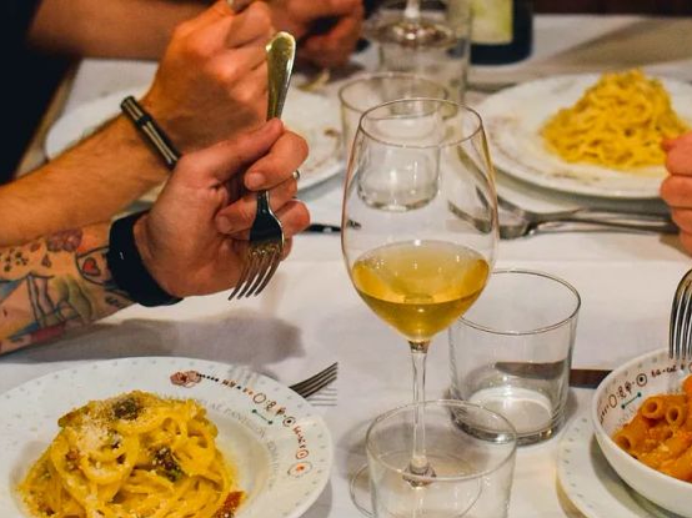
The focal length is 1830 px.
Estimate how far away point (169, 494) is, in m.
1.07
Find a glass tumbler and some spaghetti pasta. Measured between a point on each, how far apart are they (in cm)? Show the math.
Glass tumbler: pixel (441, 506), depth ≈ 102.0 cm
Spaghetti pasta: pixel (131, 471), depth ≈ 107.6 cm
Gap across the image ≈ 18.2 cm
Depth gap = 107.6 − 102.0 = 5.6 cm
Total distance = √(gap across the image² + depth gap²) = √(18.2² + 5.6²) = 19.0 cm
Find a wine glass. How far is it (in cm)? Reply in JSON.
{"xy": [417, 229], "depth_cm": 108.6}
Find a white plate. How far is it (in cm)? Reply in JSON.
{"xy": [296, 117], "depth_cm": 162.8}
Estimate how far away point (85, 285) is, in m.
1.27
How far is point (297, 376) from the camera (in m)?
1.23
